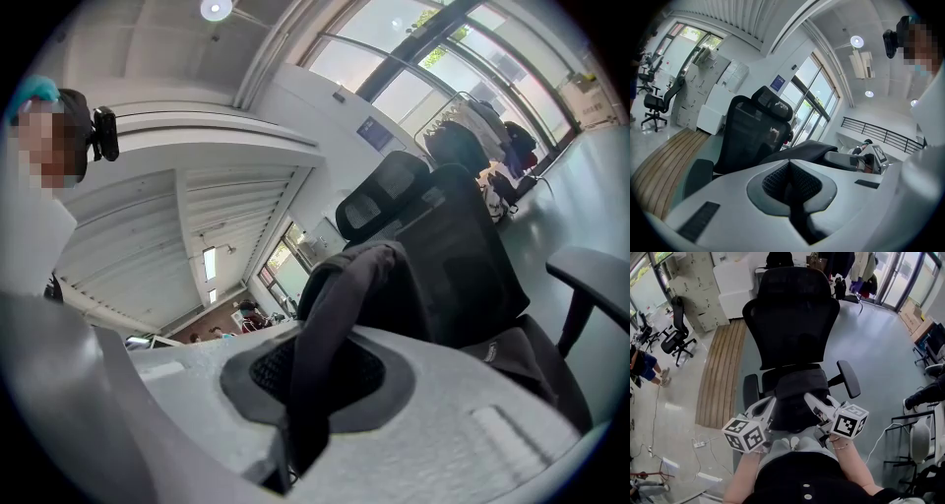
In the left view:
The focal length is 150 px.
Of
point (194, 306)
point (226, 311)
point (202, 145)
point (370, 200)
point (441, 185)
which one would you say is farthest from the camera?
point (226, 311)

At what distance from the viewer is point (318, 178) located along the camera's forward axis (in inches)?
94.89

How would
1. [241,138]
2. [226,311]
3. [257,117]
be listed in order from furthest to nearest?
[226,311]
[257,117]
[241,138]

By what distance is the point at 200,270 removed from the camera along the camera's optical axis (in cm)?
288.8

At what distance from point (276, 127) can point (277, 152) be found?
16.39 inches

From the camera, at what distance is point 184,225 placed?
146.9cm

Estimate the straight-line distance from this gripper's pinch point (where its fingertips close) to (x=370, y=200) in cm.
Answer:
49.9

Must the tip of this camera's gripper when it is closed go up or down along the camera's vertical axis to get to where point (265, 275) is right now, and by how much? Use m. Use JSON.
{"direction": "down", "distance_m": 0.929}

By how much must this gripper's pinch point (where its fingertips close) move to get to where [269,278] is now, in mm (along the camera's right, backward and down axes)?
(-1725, -4997, 1020)

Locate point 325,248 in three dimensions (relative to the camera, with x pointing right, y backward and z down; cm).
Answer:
(13.2, -232.3, 0.9)

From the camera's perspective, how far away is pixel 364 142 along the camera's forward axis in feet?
5.855

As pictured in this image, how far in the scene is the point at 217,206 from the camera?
1945 millimetres

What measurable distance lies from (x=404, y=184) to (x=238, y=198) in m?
2.401

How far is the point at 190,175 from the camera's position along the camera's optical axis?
1.239 m

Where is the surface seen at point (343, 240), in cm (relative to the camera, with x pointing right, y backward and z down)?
(36.1, -211.4, -11.9)

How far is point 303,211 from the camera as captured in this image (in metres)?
2.825

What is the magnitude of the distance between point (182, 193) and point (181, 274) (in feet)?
7.486

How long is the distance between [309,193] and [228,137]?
5.430 feet

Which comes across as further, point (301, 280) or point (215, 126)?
point (301, 280)

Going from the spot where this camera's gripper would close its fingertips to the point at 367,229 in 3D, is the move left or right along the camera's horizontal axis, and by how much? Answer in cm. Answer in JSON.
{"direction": "right", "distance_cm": 18.4}

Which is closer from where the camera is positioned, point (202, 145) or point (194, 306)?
point (202, 145)

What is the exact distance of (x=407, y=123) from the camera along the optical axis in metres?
1.525

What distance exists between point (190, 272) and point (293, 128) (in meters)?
3.615

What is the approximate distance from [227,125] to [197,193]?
0.903m

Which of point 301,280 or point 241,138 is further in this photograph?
point 301,280

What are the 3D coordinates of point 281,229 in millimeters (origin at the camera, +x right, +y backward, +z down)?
(-899, -3559, -443)

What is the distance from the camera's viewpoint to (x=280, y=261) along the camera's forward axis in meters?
4.376
